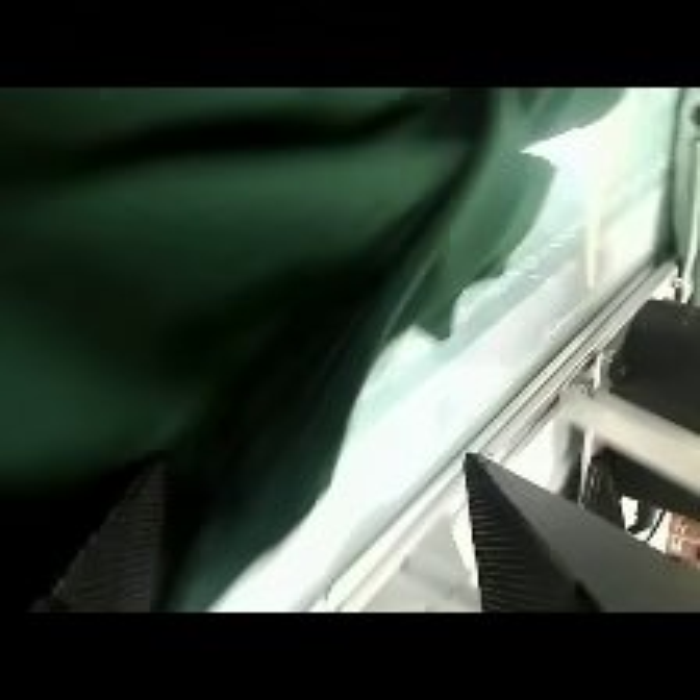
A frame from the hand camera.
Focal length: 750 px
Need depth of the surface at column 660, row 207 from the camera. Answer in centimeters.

53.2 centimeters.

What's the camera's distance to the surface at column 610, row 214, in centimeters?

45.6 centimeters.

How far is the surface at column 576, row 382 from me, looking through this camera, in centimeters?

45.5 centimeters.

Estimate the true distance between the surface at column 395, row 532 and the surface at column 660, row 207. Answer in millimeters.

344 millimeters.

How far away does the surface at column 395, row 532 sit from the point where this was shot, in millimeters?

328 millimeters.

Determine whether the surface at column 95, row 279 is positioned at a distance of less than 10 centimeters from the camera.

Nope.

